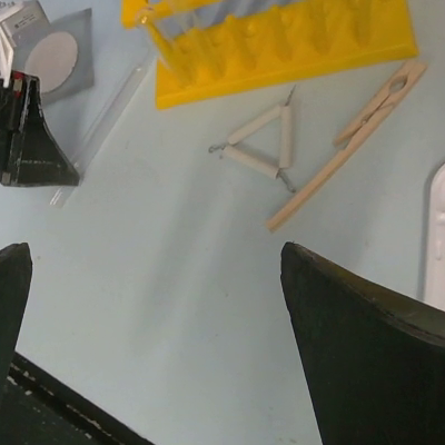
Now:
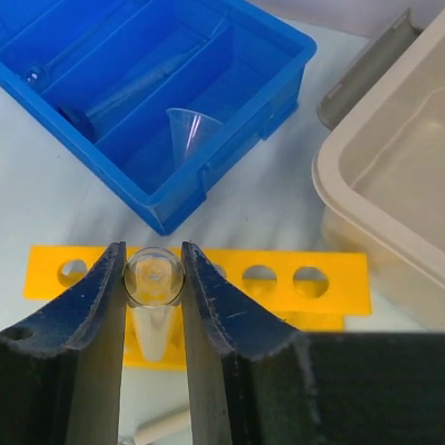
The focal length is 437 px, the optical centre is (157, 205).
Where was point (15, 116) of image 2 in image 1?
out of view
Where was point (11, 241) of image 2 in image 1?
[110, 40]
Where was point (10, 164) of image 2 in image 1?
out of view
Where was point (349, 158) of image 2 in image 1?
out of view
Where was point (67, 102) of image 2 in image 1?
out of view
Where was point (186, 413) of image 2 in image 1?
[268, 111]
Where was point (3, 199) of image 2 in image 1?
[100, 14]
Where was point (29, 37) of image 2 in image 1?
out of view
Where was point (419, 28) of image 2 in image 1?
out of view
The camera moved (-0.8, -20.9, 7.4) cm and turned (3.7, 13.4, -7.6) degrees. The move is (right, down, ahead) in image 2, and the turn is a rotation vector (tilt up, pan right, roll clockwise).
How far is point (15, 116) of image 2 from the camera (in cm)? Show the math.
Same point in image 1: out of view, so can't triangulate
Depth by eye ≈ 48.4 cm
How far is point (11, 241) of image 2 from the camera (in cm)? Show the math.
Same point in image 1: (110, 40)
Lens distortion: small
With the camera's turn undone = (110, 40) rotated by (-3.7, -13.4, 7.6) degrees = (26, 53)
Disparity in y = 53 - 241 = -188 px
Pixels from centre = 53 - 205 = -152 px
Depth = (focal length * move down - pixels from centre * move ahead) / disparity = (437 * (-20.9) - (-152) * 7.4) / (-188) = (-9133.3 - (-1124.8)) / (-188) = -8008.5 / (-188) = 42.6 cm
